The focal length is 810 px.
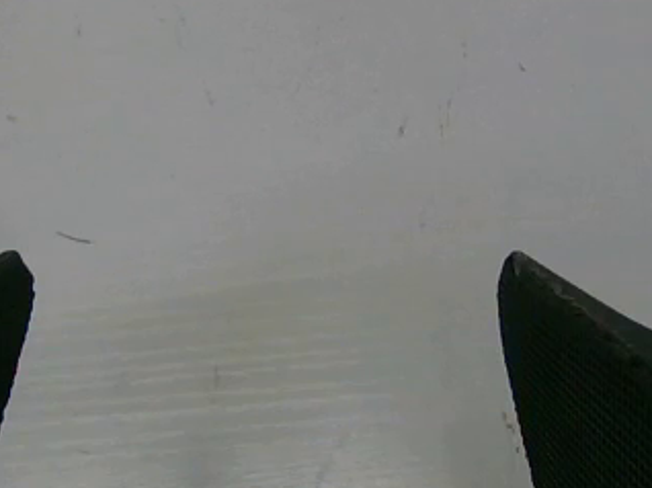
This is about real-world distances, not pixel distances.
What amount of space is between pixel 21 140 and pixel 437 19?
0.153 metres

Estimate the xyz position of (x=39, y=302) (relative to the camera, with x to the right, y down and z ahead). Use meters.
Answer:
(-0.088, 0.018, 0.246)

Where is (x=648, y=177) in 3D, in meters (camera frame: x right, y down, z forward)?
(0.102, -0.021, 0.258)

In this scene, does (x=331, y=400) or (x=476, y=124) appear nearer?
(x=331, y=400)

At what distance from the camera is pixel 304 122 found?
0.887 ft

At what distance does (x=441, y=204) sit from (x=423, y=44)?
0.064 metres

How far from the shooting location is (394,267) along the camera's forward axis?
0.248 metres

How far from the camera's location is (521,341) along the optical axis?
13.4 centimetres

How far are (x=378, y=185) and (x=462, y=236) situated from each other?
31 mm

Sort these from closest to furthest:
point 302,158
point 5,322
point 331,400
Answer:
point 5,322 < point 331,400 < point 302,158

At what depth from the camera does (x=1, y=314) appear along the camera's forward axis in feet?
0.437

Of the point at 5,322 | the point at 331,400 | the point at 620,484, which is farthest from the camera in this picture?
the point at 331,400

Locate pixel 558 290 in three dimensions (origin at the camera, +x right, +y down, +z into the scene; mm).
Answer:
(35, 7, 122)

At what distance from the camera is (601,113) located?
0.268 metres

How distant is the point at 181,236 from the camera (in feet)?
0.834

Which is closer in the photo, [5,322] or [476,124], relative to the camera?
[5,322]

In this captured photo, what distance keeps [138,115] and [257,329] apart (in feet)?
0.291

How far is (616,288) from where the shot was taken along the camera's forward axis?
0.796 feet

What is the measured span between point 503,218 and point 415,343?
0.050 m

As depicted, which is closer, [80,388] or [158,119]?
[80,388]

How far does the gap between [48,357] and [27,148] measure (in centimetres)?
7.6

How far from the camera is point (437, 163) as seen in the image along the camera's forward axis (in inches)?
10.32

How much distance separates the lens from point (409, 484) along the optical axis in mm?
222
